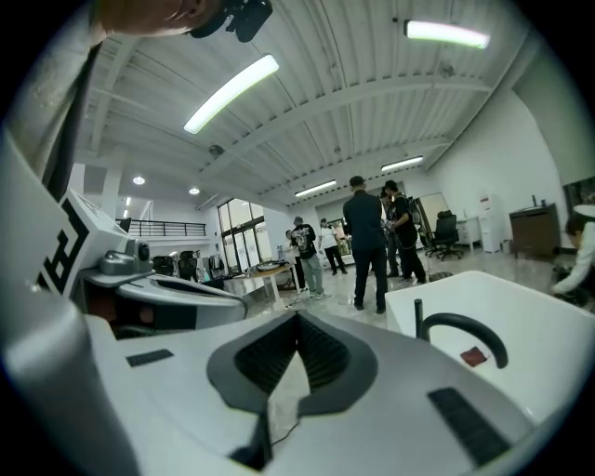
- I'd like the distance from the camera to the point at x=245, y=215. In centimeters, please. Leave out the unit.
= 537.2
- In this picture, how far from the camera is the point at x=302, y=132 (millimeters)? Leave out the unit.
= 1958
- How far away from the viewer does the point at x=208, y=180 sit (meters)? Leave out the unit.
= 2.437
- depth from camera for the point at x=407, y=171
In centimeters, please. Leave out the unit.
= 366.1
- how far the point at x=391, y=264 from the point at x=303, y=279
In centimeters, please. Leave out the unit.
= 196.3
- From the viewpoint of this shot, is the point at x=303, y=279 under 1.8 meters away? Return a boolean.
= False
